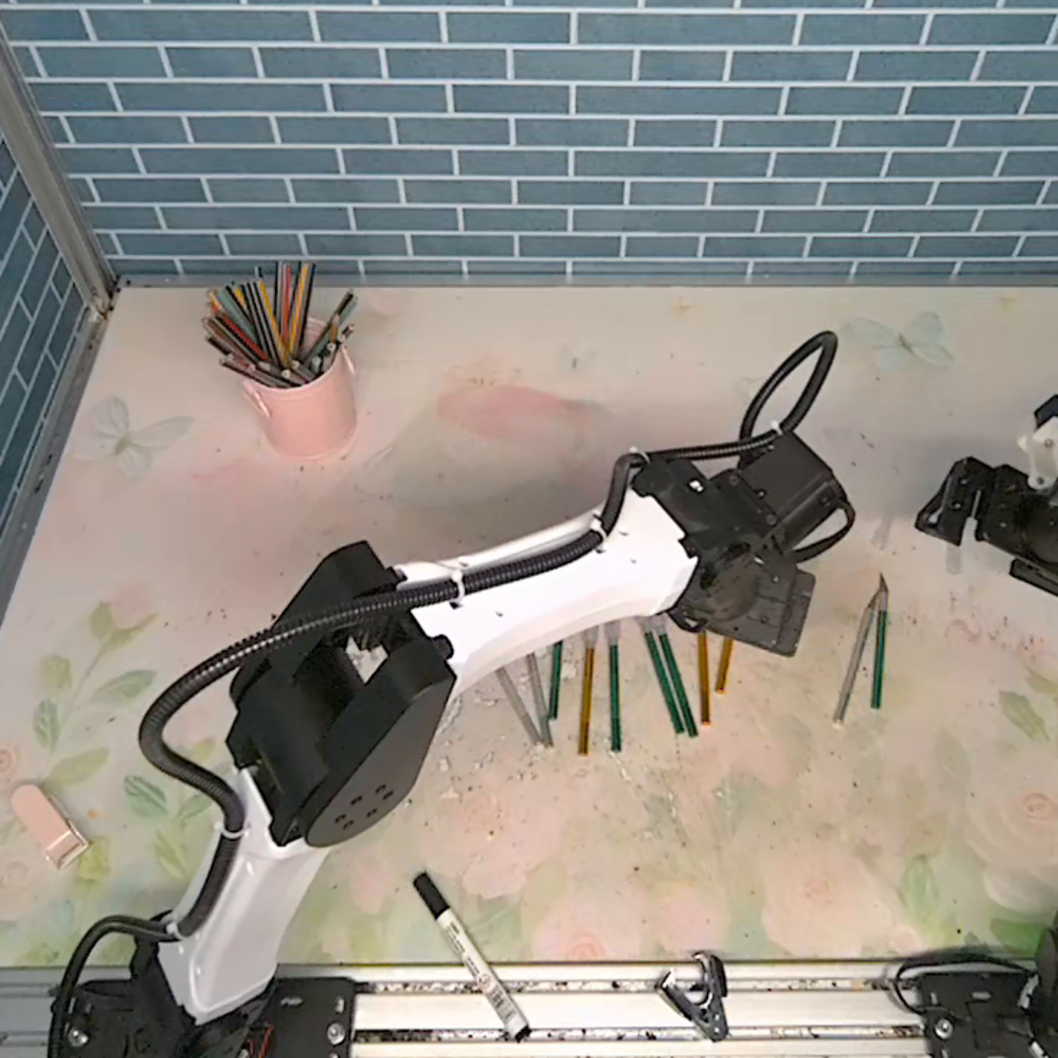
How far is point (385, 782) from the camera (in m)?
0.510
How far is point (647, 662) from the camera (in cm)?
93.5
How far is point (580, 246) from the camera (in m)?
1.238
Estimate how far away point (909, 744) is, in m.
0.894
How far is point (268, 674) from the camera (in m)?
0.537
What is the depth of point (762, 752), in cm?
89.1
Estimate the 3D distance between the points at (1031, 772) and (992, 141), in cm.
63.2
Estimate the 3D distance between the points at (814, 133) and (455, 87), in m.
0.377
